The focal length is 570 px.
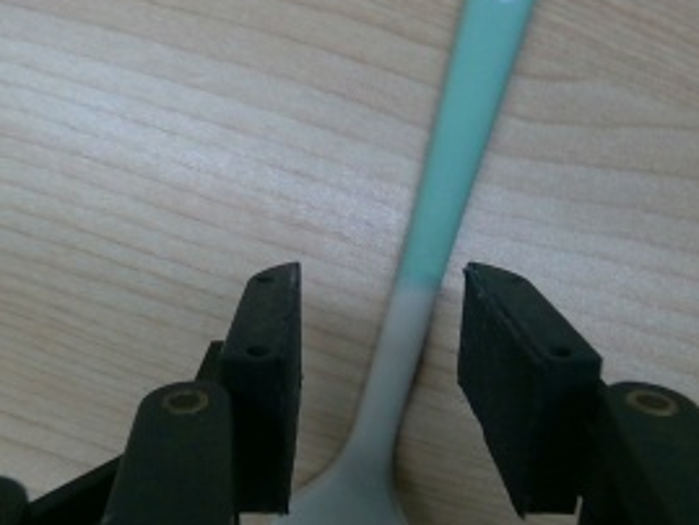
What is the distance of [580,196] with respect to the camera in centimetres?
12.8

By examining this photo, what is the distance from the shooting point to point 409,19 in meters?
0.130

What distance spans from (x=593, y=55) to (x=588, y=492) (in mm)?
99

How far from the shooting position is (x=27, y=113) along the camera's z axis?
128 mm

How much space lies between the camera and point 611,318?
12.6 centimetres

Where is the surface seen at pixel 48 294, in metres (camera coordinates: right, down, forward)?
(-0.068, 0.007, 0.125)

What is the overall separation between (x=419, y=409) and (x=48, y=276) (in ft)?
0.290

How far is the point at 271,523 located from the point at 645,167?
0.112 meters

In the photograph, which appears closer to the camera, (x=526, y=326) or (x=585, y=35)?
(x=526, y=326)

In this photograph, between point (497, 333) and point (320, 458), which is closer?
point (497, 333)

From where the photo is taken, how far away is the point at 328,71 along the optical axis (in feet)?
0.424

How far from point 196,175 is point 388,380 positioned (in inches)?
2.46

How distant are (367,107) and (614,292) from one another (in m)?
0.069

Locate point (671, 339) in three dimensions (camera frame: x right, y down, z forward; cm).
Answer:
(7.1, 1.7, 12.6)

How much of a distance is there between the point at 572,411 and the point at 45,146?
12.1 cm

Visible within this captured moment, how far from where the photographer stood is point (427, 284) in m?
0.123

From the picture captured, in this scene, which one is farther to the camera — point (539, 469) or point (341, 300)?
point (341, 300)

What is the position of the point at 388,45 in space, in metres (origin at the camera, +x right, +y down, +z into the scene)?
(0.009, -0.049, 0.130)

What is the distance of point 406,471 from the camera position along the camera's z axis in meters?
0.123

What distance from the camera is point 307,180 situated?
127mm

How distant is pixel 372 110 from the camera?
0.129 m
